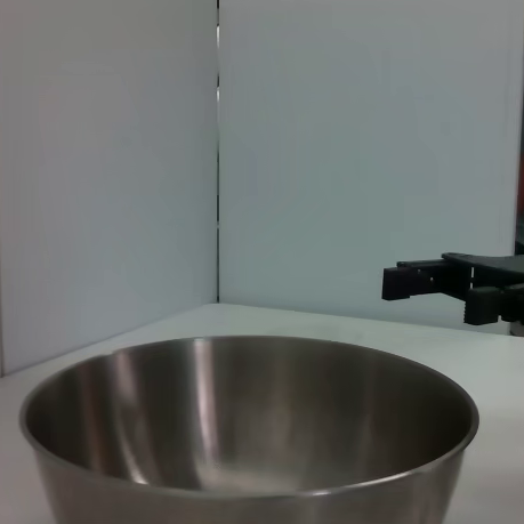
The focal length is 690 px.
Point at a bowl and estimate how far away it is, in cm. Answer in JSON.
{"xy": [246, 434], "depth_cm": 43.5}
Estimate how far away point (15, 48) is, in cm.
66.0
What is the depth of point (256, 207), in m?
0.982
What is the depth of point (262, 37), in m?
0.958
